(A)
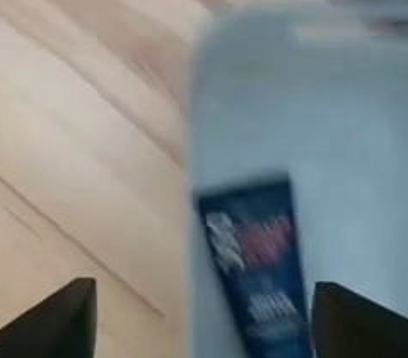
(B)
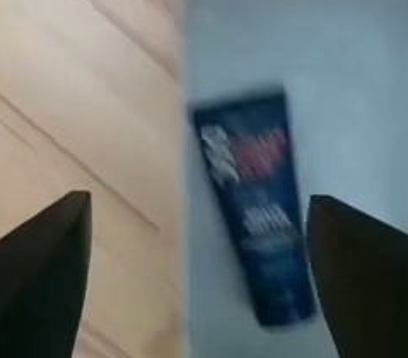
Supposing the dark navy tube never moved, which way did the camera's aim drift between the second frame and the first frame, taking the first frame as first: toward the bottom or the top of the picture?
The bottom.
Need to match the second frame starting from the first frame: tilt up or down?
Down.
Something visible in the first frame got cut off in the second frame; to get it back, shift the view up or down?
Up.
